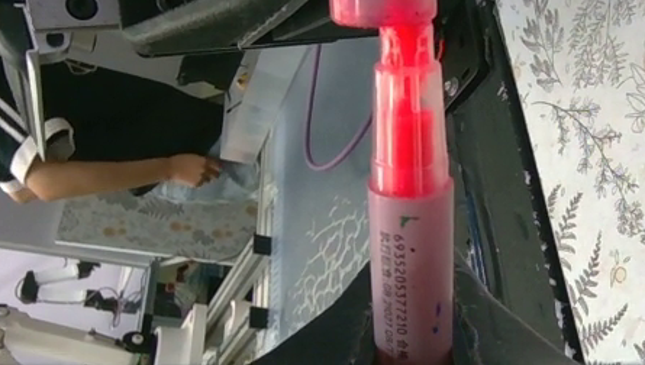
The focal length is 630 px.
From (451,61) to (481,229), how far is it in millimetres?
148

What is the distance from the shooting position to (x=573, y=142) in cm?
35.1

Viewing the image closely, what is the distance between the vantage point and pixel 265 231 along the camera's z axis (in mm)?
942

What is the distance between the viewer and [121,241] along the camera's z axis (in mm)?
2310

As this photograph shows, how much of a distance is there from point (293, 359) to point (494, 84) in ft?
1.294

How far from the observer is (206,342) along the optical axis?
1.071 m

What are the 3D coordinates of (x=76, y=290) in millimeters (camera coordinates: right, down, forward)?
(-1157, 516, 3215)

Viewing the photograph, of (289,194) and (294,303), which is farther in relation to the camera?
(289,194)

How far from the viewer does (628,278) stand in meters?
0.291

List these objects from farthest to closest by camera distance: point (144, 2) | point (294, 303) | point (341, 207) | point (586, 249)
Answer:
point (294, 303), point (341, 207), point (586, 249), point (144, 2)

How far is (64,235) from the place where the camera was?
2261mm

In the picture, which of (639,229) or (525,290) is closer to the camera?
(639,229)

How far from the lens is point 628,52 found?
322mm

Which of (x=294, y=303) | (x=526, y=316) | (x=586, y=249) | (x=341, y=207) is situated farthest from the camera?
(x=294, y=303)

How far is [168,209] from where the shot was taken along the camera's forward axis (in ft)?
7.971

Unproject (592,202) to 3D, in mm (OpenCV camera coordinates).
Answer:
(147, 11, 325)

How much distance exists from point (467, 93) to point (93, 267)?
121.06 inches

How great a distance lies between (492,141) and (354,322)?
1.167 feet

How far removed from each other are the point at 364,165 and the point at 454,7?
0.195 meters

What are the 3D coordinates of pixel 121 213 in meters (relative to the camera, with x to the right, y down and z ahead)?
(-0.700, 0.110, 2.361)

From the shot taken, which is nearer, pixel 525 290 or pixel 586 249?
pixel 586 249

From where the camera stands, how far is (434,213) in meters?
0.078

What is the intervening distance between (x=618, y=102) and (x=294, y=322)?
19.47 inches
